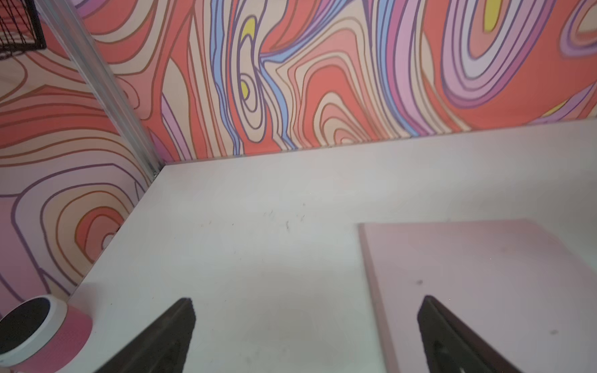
By my estimate, the spot at 223,86 is 18.8 inches from the camera.
The camera depth at the spot at 311,142 is 21.6 inches.
Depth-wise, the spot at 226,90 exceeds the spot at 274,287 by 7.3 inches.
The spot at 343,70 has a depth from the camera of 17.9 inches.
From where the picture was taken, the spot at 523,218 is about 12.7 inches away.
In camera coordinates, the spot at 137,2 has a depth of 15.7 inches.
Measured in 3D, the distance from the spot at 343,70 to the spot at 226,90 is 9.8 inches.
The straight-line distance between the spot at 523,218 and the spot at 274,287 is 14.5 inches.
